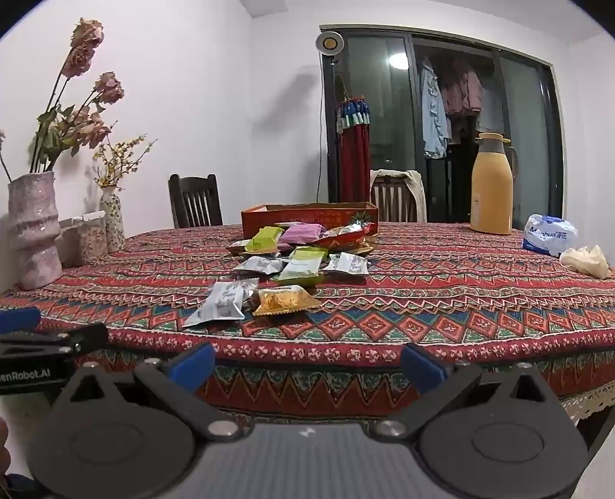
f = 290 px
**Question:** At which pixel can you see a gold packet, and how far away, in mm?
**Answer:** (285,301), 279mm

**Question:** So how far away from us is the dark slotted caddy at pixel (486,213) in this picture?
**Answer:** I'd need a view that shows the dark slotted caddy, and this one doesn't.

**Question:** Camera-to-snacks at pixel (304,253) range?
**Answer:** About 431mm.

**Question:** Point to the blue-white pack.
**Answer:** (550,236)

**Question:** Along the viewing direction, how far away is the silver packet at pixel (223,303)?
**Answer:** About 256mm.

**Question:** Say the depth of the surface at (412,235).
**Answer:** About 666mm.

